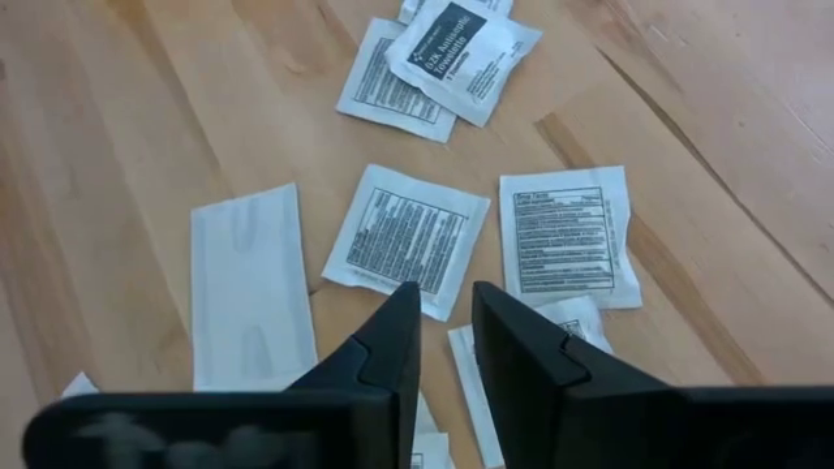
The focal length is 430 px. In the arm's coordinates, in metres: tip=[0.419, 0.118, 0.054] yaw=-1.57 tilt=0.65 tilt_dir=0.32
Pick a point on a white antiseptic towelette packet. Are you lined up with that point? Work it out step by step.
White antiseptic towelette packet: at (566, 210)
Where the gripper would land if it went straight down: (477, 320)
Error right in the image ≈ 0.036 m
Error up in the image ≈ 0.043 m
Image right, in the arm's axes = (cos(yaw), sin(yaw)) = (cos(-1.57), sin(-1.57)) = (0.001, -1.000)
Image up, in the arm's axes = (-sin(yaw), cos(yaw)) = (1.000, 0.001)
Move = error right * image right + error up * image up = 0.036 * (0.001, -1.000) + 0.043 * (1.000, 0.001) = (0.043, -0.036) m
Goal = tip + move = (0.419, 0.118) + (0.043, -0.036) = (0.462, 0.082) m
Distance to move = sqrt(0.043^2 + (-0.036)^2) = 0.056 m
Lined up (within 0.02 m)? 0.056 >= 0.02, so no
